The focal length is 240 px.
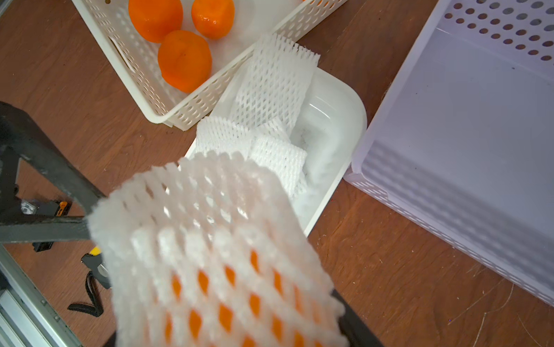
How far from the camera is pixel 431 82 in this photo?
13.49 inches

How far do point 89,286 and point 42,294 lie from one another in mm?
86

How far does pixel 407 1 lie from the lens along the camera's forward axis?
0.351 m

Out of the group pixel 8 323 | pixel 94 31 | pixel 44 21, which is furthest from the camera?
pixel 44 21

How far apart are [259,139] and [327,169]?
0.332ft

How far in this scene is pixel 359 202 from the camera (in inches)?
12.98

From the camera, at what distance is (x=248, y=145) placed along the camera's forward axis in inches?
10.27

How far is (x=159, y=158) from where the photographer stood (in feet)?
1.074

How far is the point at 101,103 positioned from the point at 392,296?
483mm

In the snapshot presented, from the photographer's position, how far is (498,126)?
0.341 meters

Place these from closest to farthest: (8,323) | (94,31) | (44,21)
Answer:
(94,31) < (8,323) < (44,21)

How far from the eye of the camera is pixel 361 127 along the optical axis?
0.274 metres

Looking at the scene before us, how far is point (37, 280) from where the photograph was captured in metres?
0.312

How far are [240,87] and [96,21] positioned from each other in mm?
219

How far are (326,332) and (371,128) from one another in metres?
0.222

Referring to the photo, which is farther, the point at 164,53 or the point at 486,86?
the point at 486,86

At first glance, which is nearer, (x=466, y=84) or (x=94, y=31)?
(x=94, y=31)

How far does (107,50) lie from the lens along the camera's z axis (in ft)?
0.853

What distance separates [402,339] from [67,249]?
472 mm

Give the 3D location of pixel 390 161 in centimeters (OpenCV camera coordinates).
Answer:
(14.5, -1.5, 33.4)

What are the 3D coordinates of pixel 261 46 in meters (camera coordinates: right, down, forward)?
(-0.018, -0.128, 0.251)

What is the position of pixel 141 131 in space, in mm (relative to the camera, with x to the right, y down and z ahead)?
(-206, -60, 330)
